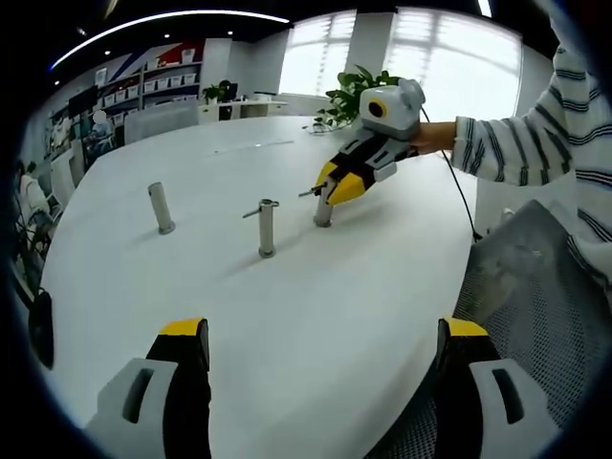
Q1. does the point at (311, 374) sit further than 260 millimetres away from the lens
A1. no

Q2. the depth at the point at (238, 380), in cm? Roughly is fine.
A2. 11 centimetres

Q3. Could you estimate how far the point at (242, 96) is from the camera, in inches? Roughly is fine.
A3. 112 inches

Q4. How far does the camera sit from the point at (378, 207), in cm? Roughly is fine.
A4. 34 centimetres

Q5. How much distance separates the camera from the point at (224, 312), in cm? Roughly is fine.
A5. 15 centimetres

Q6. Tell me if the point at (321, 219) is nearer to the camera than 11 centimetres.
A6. no

